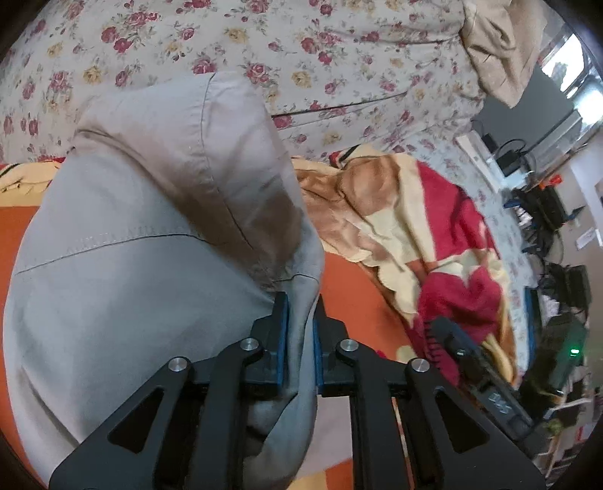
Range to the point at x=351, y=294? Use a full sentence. Looking through the camera, the point at x=351, y=294 is about 22.7 cm away.
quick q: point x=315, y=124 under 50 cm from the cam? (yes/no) Yes.
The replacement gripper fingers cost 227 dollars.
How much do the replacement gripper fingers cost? The replacement gripper fingers cost 227 dollars.
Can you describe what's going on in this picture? A black two-fingered gripper is at a piece of light grey fabric that is bunched up in front of it. Behind it are a floral-patterned cloth and a colourful red, cream and orange textile. Dark equipment with cables, including a small green light, can be seen on the right.
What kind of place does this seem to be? A bed or similar soft furnishing indoors
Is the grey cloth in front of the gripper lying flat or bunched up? Bunched up
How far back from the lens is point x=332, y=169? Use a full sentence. The photo places point x=332, y=169 at a depth of 32.1 cm.
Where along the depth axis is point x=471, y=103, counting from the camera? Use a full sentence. Point x=471, y=103 has a depth from the camera of 38.0 cm.
